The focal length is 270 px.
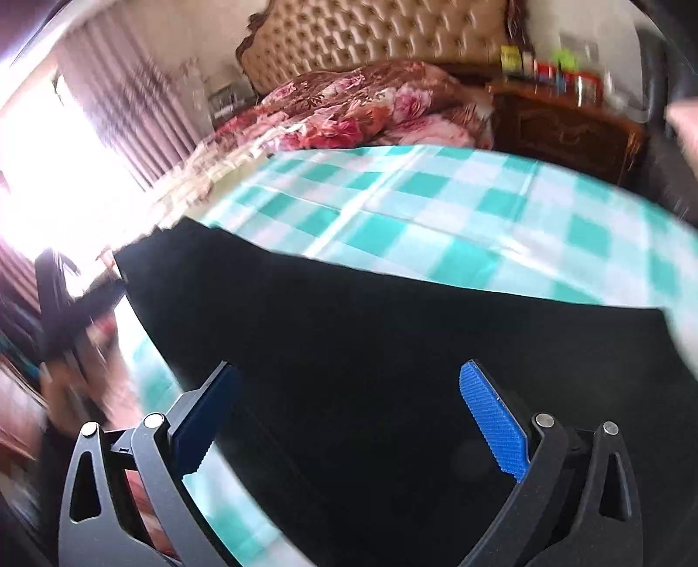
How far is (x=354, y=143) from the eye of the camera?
67.4 centimetres

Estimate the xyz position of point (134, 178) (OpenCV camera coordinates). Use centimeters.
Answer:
(-187.8, -96.6, 161.5)

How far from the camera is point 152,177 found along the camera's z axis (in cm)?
174.5

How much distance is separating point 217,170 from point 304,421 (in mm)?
949

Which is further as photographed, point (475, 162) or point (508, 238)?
point (475, 162)

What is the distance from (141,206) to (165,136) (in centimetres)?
122.0

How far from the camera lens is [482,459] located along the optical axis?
133 mm

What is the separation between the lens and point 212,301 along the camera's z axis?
274mm

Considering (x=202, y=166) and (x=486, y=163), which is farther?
(x=202, y=166)

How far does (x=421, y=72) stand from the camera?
0.792 m

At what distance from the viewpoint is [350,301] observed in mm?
234

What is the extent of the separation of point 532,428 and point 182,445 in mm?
105

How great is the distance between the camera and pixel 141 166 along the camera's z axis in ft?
5.330

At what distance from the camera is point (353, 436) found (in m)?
0.169

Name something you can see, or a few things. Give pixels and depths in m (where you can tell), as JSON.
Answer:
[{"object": "dark wooden nightstand", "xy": [562, 127]}, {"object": "tufted tan headboard", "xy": [371, 39]}, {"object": "red floral quilt", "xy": [358, 109], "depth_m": 0.682}]

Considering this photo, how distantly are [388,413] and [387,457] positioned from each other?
32 mm

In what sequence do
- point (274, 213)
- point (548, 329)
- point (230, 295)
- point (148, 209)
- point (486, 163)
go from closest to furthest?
point (548, 329) → point (230, 295) → point (486, 163) → point (274, 213) → point (148, 209)

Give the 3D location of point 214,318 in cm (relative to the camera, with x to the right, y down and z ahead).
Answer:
(-14.6, 3.0, 26.1)
